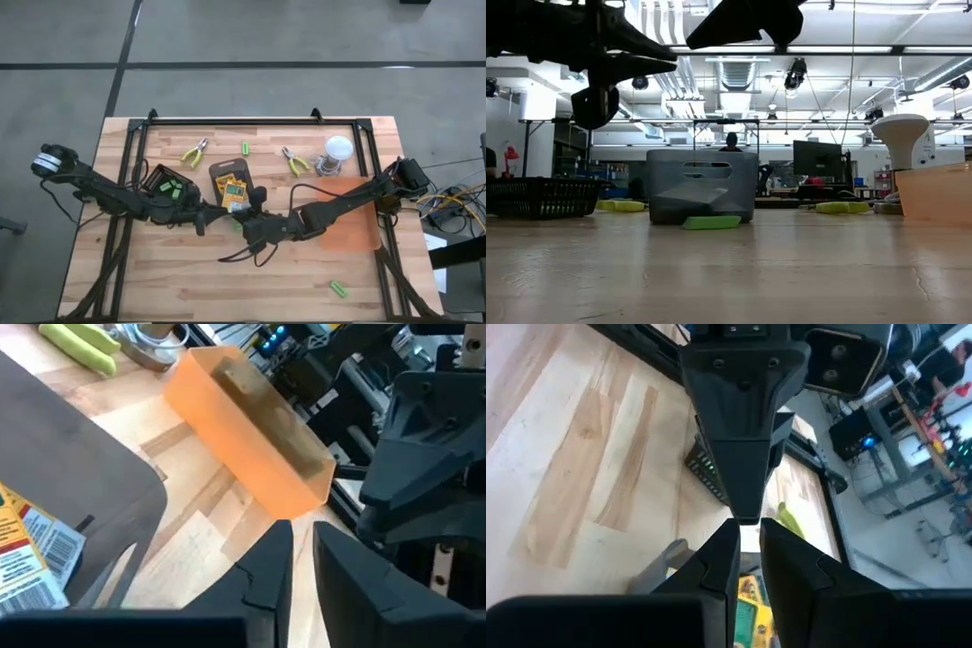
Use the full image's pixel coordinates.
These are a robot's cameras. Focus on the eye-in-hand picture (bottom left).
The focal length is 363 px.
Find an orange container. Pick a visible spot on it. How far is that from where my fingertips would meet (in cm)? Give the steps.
Where the fingertips would meet: at (303, 534), depth ≈ 11.0 cm
Orange container: at (249, 429), depth ≈ 44.0 cm
Forward = object depth - fingertip depth = 44.0 - 11.0 = 33.0 cm
Right of the fingertips ≈ -3.5 cm
Down from the fingertips ≈ -7.0 cm
Distance = √(forward² + right² + down²) = √(33.0² + (-3.5)² + (-7.0)²) = 33.9 cm
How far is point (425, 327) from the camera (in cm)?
16.6
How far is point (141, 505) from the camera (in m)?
0.226
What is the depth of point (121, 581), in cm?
17.4
